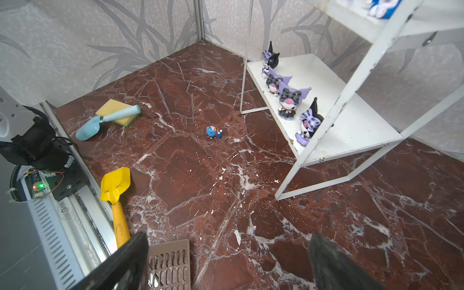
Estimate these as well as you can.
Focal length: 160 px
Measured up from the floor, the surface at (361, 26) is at 331 millimeters.
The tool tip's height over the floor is 280 millimeters.
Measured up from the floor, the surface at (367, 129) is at 163 millimeters.
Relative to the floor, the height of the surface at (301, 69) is 164 millimeters.
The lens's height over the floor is 386 millimeters.
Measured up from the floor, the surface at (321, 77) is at 164 millimeters.
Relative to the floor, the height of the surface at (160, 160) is 0 millimeters.
